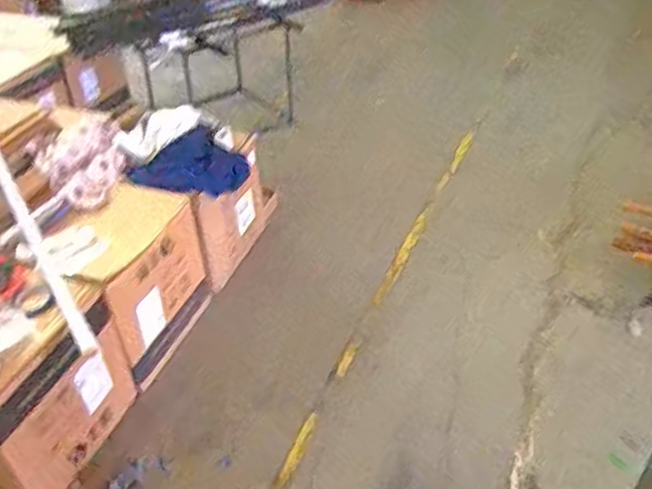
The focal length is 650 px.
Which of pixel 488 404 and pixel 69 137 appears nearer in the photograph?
pixel 488 404

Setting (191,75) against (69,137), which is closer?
(69,137)

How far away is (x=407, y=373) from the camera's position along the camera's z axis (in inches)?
69.03

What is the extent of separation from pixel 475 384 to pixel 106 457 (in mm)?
966

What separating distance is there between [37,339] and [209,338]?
0.581m

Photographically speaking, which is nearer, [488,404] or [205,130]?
[488,404]

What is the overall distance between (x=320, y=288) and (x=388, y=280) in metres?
0.220

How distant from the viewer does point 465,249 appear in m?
2.171

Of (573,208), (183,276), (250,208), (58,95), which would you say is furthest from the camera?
(58,95)

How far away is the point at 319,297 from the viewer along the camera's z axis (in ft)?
6.586

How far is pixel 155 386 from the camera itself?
1735 millimetres

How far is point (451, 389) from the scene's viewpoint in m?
1.718

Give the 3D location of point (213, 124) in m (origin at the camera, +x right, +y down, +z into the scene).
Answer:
(-0.370, -0.395, 2.104)

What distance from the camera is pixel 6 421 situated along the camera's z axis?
4.343 ft

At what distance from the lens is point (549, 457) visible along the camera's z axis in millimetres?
1553

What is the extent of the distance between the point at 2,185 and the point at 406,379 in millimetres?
1231

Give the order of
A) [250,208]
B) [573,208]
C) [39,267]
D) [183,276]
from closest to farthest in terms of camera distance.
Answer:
[39,267] < [183,276] < [250,208] < [573,208]

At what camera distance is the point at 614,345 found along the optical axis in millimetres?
1784

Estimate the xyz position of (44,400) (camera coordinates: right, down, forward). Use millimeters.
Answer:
(-623, 346, 1395)

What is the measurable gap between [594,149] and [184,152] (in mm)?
1502

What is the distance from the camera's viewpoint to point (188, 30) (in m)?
2.615

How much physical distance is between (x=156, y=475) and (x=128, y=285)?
18.40 inches

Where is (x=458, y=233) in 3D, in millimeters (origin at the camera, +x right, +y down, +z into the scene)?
(448, -38, 2230)
